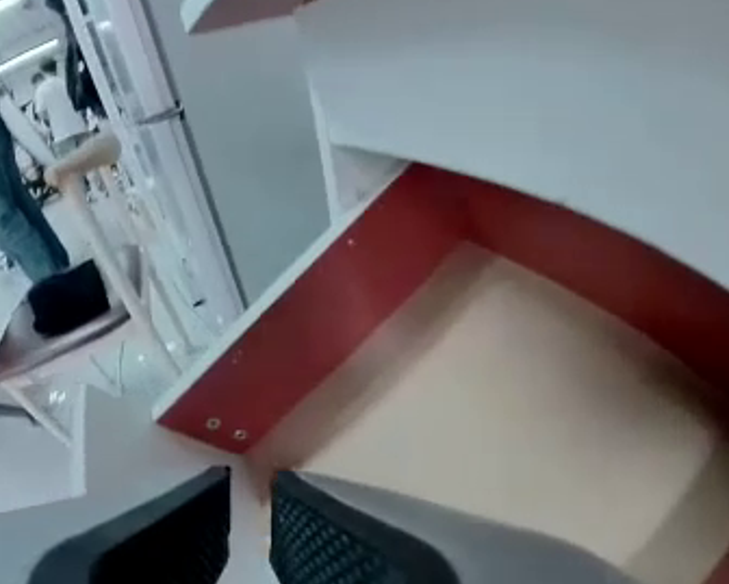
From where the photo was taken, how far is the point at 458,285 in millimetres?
278

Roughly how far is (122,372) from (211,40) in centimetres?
101.2

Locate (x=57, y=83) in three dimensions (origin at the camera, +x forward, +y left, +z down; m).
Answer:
(2.125, 2.952, -2.339)

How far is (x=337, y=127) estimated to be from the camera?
18.3 cm

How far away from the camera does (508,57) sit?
0.093 metres

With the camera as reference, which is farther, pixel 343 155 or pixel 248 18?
pixel 343 155

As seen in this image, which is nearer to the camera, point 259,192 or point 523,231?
point 523,231

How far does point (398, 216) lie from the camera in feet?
0.781

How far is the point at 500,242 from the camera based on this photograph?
0.267 m

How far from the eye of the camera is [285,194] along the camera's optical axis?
620 mm

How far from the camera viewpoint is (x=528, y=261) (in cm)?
25.5

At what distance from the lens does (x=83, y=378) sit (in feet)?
2.773

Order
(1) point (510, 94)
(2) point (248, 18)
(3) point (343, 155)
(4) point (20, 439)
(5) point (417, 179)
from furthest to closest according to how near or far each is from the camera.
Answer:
(4) point (20, 439) → (5) point (417, 179) → (3) point (343, 155) → (2) point (248, 18) → (1) point (510, 94)

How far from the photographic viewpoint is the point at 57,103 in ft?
7.035

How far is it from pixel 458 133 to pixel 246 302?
24.54 inches

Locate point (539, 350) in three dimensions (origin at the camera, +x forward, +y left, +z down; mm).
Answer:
(226, -120, 37)

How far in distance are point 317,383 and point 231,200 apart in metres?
0.423

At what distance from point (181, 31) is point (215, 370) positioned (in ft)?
1.670

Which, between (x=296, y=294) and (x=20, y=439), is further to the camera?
(x=20, y=439)

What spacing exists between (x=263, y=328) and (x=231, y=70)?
475 mm

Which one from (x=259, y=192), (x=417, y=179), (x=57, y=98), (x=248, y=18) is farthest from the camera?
(x=57, y=98)

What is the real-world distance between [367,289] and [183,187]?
0.409m

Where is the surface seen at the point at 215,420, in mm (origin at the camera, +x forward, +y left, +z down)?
(217, 107, 98)
